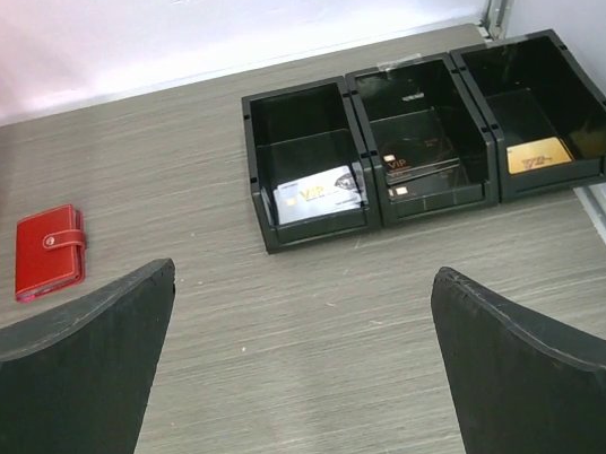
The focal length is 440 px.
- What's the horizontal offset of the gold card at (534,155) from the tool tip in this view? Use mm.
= right 245
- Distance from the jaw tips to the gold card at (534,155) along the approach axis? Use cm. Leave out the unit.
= 27.8
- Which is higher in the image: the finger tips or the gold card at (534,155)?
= the gold card at (534,155)
